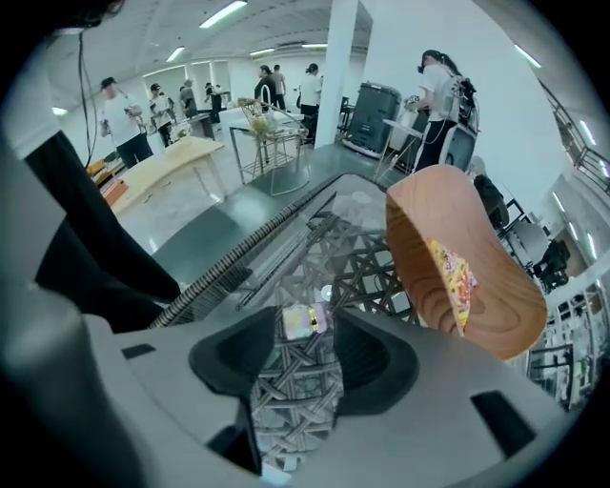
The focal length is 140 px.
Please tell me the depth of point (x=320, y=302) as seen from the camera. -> Approximately 143 millimetres.
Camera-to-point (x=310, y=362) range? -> It's roughly 110 millimetres from the lens.
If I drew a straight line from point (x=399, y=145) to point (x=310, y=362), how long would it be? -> My estimate is 3031 millimetres.
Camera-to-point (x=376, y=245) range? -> That's 188 millimetres.
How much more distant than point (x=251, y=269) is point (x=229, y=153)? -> About 1799 millimetres.
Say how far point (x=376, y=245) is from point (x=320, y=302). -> Around 111 millimetres.
